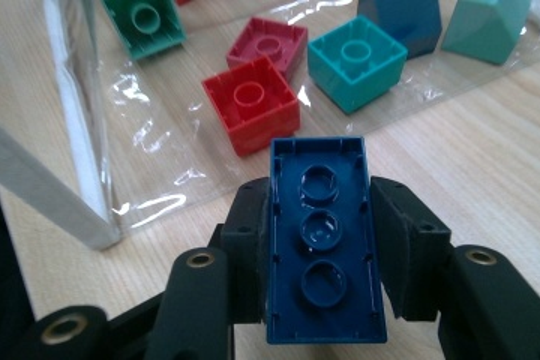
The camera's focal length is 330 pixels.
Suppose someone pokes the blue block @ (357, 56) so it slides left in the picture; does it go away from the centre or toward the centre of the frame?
toward the centre
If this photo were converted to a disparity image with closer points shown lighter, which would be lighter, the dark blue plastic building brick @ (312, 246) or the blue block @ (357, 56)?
the dark blue plastic building brick
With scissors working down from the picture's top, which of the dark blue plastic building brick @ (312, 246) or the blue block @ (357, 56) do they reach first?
the blue block
